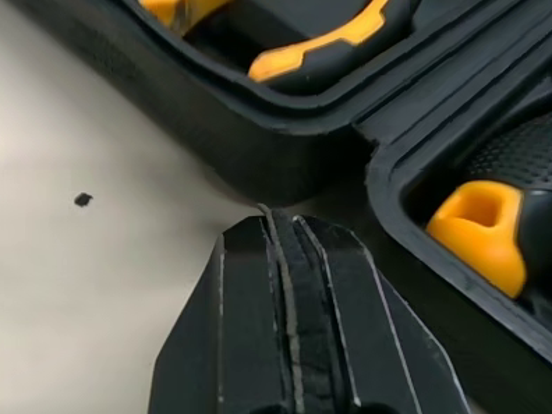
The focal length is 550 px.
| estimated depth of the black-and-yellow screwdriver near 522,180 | 11 centimetres. |
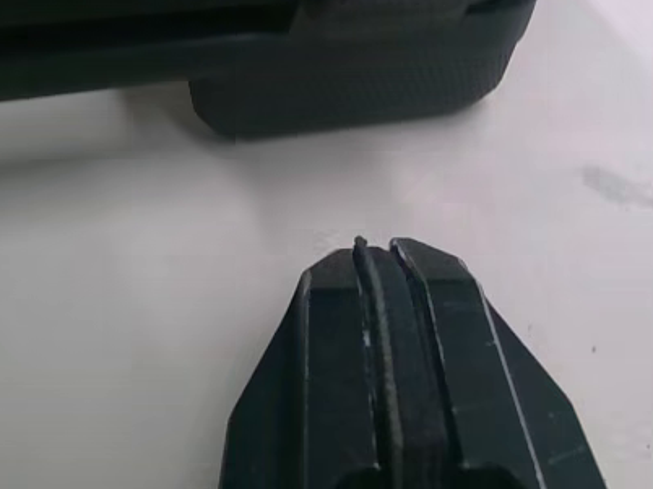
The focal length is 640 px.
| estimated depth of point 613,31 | 17 centimetres. |
